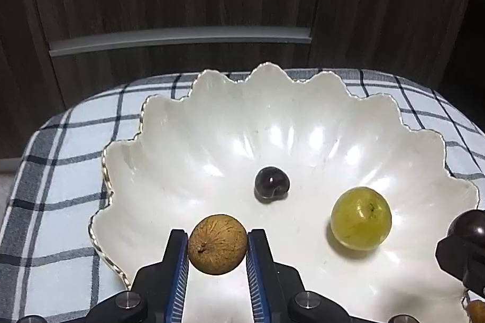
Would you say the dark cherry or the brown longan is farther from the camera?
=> dark cherry
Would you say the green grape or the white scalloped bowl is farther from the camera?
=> white scalloped bowl
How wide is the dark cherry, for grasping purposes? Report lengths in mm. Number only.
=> 29
